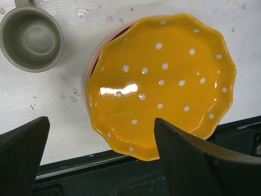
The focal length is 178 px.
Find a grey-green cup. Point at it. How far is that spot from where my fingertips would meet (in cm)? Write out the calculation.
Where the fingertips would meet: at (101, 120), depth ~ 14.9 cm
Grey-green cup: at (30, 39), depth ~ 22.7 cm
Forward = object depth - fingertip depth = 22.7 - 14.9 = 7.8 cm
Right of the fingertips ~ -9.3 cm
Down from the fingertips ~ -9.6 cm
Total distance = sqrt(forward**2 + right**2 + down**2) = sqrt(7.8**2 + (-9.3)**2 + (-9.6)**2) = 15.5 cm
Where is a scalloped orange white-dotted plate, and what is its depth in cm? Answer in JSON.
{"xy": [161, 82], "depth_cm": 23.6}
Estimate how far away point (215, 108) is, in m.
0.252
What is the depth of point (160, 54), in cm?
22.2
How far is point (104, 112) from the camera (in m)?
0.240
